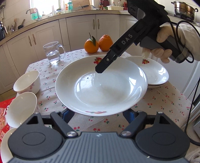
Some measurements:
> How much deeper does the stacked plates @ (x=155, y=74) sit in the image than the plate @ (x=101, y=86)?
The stacked plates @ (x=155, y=74) sits 0.119 meters further back.
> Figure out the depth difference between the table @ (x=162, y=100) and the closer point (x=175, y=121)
The gap is 0.057 meters.
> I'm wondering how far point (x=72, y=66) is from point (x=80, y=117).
~0.119 meters
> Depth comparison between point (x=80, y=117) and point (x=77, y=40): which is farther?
point (x=77, y=40)
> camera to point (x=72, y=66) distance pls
Roughly 0.209 meters.
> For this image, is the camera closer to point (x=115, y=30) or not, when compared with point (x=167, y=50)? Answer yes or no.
no
